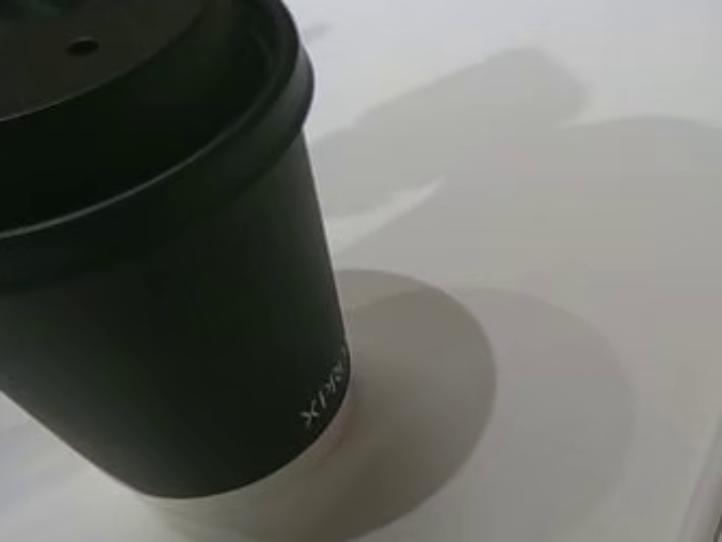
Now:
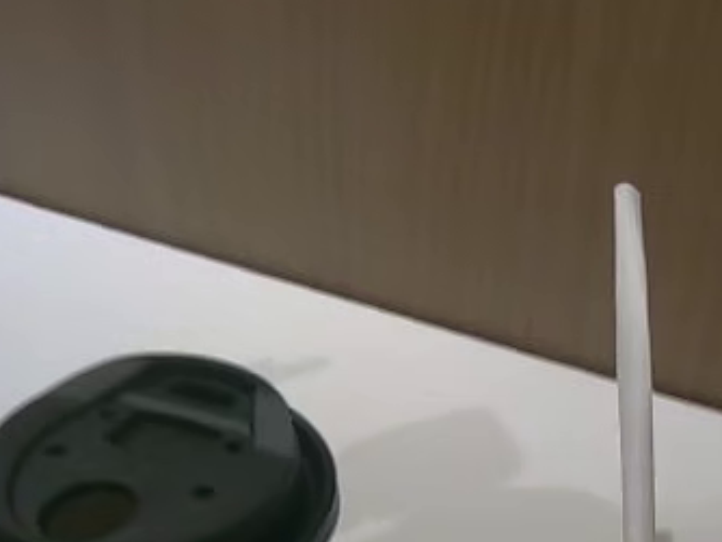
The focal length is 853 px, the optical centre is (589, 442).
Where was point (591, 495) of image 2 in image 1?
[678, 119]
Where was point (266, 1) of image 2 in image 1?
out of view
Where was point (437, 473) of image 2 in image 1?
[484, 128]
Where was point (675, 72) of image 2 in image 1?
out of view
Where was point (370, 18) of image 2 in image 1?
out of view
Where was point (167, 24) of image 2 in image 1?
out of view
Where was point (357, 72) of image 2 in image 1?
out of view
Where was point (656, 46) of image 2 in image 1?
out of view
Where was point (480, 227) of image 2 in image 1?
out of view
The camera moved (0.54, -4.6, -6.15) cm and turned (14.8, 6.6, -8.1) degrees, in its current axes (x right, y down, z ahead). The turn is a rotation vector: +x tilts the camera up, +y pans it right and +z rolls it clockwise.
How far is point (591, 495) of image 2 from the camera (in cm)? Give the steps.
Same point in image 1: (678, 119)
Lens distortion: small
Without the rotation = (678, 119) rotated by (-14.8, -6.6, 8.1) degrees = (604, 362)
Shift in y = 362 − 495 = -133 px
Pixels from centre = 362 − 442 = -80 px
Depth = (focal length × move down − pixels from centre × move ahead) ÷ shift = (853 × (-4.6) − (-80) × (-6.15)) ÷ (-133) = (-3923.8 − 492) ÷ (-133) = -4415.8 ÷ (-133) = 33.2 cm
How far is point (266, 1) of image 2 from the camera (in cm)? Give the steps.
Same point in image 1: out of view, so can't triangulate
Depth ≈ 35.5 cm
